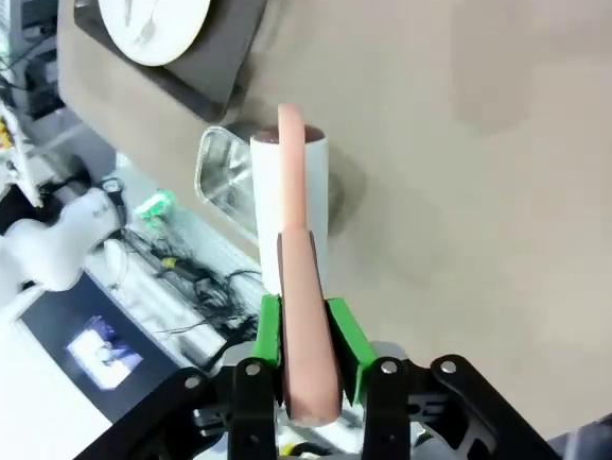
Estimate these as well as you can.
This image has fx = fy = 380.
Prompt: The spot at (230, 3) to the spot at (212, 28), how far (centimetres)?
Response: roughly 4.4 cm

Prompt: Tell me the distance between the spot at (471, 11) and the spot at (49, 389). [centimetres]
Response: roughly 266.7 cm

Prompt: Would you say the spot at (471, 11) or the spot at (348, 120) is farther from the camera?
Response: the spot at (348, 120)

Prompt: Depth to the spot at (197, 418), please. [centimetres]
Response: roughly 9.5 cm

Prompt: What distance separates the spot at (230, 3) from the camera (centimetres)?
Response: roughly 38.6 cm

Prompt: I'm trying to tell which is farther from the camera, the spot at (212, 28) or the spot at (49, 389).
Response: the spot at (49, 389)

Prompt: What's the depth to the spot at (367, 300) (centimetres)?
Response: roughly 52.6 cm

